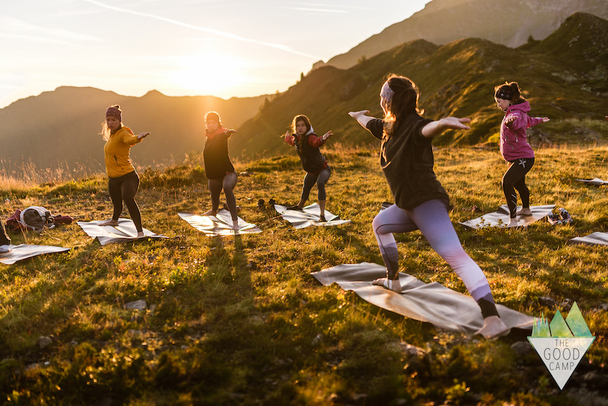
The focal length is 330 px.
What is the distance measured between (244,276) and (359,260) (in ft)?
6.64

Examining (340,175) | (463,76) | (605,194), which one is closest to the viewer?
(605,194)

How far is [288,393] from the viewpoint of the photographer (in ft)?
8.76

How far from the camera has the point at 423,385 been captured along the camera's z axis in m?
2.74

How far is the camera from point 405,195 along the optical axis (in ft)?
12.0

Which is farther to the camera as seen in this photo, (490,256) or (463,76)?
(463,76)

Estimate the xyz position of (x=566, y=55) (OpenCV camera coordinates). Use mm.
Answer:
(55194, -31014, 68375)

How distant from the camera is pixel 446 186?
11.5 m

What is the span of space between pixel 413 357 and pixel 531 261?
12.6 feet

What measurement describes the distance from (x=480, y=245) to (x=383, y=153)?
3.76 m

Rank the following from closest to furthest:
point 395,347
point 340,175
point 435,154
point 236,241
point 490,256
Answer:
point 395,347, point 490,256, point 236,241, point 340,175, point 435,154

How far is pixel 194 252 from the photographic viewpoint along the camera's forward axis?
597 centimetres

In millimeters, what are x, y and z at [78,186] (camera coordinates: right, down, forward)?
(-8403, -626, 12125)

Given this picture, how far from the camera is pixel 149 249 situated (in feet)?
20.8

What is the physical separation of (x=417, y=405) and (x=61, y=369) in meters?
3.17

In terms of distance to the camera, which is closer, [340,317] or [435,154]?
[340,317]

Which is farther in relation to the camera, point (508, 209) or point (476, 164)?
point (476, 164)

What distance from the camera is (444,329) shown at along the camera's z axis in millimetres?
3482

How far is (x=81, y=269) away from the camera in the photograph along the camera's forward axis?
5.27 meters

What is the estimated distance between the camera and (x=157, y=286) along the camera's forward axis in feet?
14.9

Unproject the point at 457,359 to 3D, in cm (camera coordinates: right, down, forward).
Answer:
(137, 140, 291)

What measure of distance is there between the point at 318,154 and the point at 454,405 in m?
6.56

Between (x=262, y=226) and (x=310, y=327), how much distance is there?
475 centimetres
